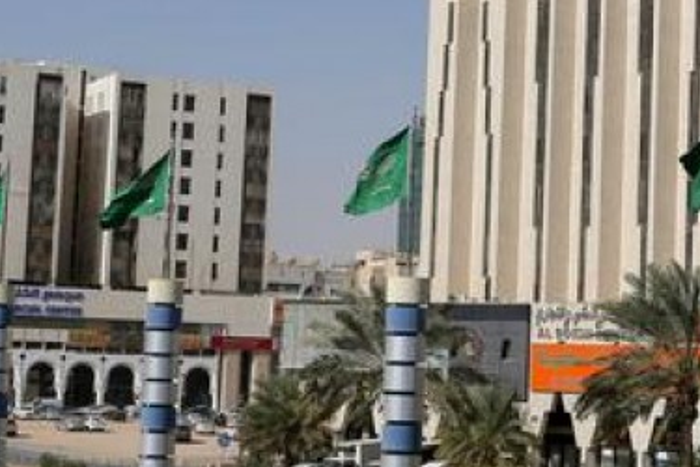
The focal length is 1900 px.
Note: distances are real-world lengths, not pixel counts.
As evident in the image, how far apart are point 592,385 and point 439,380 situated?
25.2 feet

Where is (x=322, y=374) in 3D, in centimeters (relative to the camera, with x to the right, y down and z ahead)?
(-94, 465, 6349)

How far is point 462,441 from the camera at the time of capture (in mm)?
61922

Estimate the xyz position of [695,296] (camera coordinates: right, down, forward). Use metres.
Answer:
(9.63, 1.72, 54.16)

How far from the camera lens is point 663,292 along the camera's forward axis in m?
54.2

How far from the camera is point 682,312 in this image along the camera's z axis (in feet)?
177

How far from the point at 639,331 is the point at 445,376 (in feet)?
31.8

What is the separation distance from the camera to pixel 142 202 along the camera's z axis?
204 ft

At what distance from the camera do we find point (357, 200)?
5144cm

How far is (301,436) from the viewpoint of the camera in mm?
79416

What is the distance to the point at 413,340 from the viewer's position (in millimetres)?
46916

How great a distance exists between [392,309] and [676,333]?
36.2 ft

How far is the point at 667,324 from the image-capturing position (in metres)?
54.3

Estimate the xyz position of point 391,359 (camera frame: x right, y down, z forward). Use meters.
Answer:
(0.99, 3.08, 47.13)

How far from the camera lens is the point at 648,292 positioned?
55569mm
